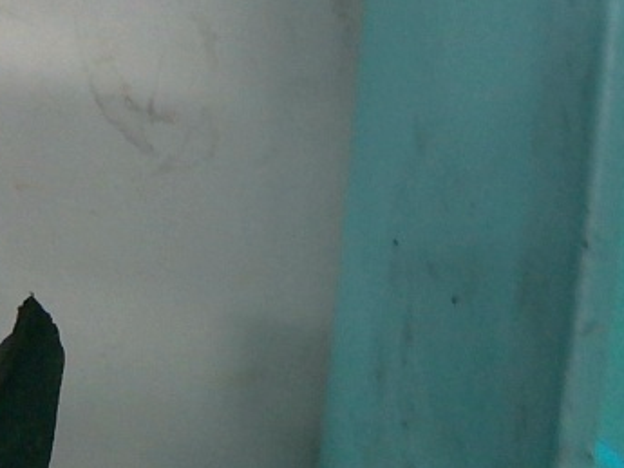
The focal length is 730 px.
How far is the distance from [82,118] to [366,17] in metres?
0.059

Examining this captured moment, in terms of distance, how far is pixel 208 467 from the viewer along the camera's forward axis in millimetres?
155

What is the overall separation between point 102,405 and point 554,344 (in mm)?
107

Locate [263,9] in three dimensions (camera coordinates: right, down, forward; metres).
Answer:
(-0.010, -0.047, 0.150)

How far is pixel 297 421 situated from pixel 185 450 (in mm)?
24

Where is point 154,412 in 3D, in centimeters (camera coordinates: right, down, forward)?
(-3.2, 3.6, 15.2)

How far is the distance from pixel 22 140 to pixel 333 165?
62mm

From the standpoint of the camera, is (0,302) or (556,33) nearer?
(556,33)

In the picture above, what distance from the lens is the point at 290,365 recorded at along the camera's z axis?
0.151 m

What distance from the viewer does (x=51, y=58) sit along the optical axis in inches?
5.58

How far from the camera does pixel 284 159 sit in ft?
0.503

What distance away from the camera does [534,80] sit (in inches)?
2.69

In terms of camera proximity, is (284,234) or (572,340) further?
(284,234)

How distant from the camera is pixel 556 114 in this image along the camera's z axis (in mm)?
65

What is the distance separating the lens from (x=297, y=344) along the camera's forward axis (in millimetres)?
152

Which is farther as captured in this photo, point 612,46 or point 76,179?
point 76,179

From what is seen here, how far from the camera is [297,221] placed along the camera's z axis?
0.156 m

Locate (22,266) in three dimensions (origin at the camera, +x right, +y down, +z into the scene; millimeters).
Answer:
(-56, 6, 143)

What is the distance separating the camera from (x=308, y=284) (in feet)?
0.506
